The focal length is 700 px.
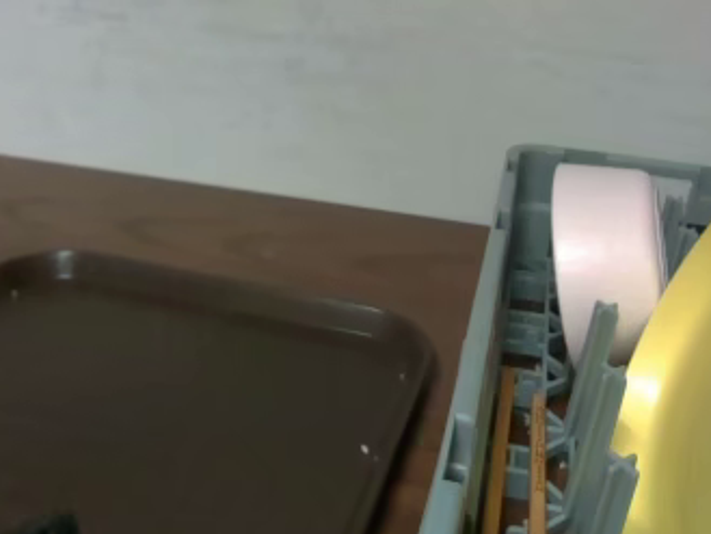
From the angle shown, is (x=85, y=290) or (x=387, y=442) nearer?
(x=387, y=442)

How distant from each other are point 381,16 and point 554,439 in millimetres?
362

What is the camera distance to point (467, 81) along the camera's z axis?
0.560 m

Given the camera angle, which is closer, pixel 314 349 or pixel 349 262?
pixel 314 349

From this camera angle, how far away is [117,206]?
0.612 meters

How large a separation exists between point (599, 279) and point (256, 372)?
19.8cm

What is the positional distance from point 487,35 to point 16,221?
395 millimetres

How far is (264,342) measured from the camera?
1.434 feet

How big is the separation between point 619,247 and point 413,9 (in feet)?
0.979

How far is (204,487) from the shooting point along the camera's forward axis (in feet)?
1.074

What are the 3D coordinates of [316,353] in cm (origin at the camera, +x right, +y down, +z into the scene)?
(-2.2, 5.3, 42.7)

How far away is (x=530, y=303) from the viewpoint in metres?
0.478

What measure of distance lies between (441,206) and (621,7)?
20.8 cm

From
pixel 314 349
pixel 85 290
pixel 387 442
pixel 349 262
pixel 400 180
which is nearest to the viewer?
pixel 387 442

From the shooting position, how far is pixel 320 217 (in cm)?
60.6

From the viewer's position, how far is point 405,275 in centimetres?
52.0

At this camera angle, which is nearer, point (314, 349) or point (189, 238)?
point (314, 349)

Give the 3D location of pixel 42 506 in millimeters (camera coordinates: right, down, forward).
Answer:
(-138, 106, 316)

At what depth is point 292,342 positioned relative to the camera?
43.8cm

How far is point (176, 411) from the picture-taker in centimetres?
37.6

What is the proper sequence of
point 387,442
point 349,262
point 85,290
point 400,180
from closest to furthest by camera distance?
point 387,442 < point 85,290 < point 349,262 < point 400,180

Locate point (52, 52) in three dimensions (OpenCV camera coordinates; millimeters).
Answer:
(-261, -185, 646)

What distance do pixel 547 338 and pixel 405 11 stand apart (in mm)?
283
